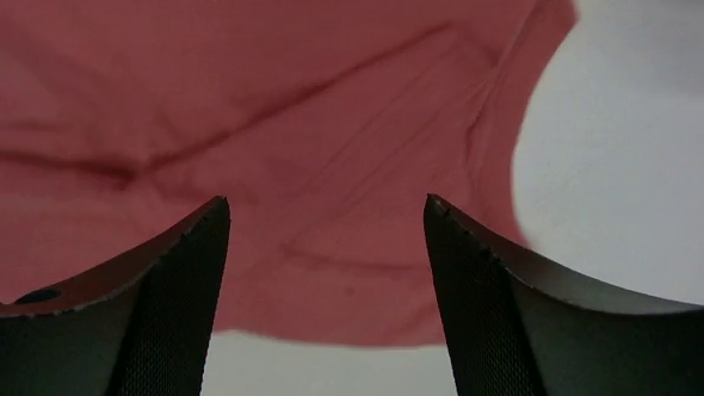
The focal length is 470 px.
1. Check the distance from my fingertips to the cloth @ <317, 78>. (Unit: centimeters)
12
